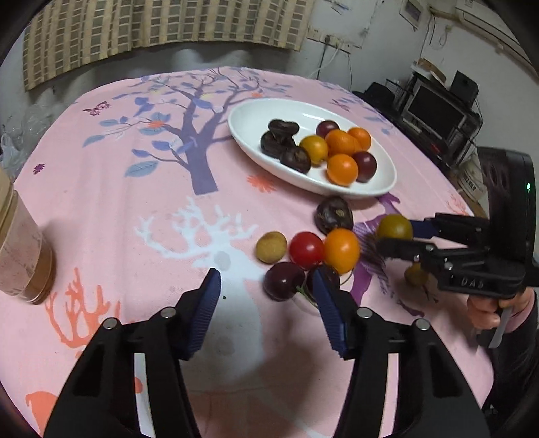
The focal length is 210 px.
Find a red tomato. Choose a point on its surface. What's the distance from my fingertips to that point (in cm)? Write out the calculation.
Where the fingertips would meet: pixel (266, 275), depth ≈ 13.1 cm
Red tomato: pixel (306, 248), depth ≈ 16.0 cm
Forward = object depth − fingertip depth = 16.0 − 13.1 = 2.9 cm
Right of the fingertips ≈ 3.1 cm
Down from the fingertips ≈ -1.4 cm
Straight-line distance = √(forward² + right² + down²) = √(2.9² + 3.1² + (-1.4)²) = 4.5 cm
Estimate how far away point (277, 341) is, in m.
0.130
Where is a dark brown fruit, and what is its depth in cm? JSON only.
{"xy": [334, 213], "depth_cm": 19.3}
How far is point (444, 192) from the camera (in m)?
0.327
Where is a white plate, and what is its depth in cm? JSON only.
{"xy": [249, 119], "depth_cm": 28.9}
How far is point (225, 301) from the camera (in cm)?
14.2
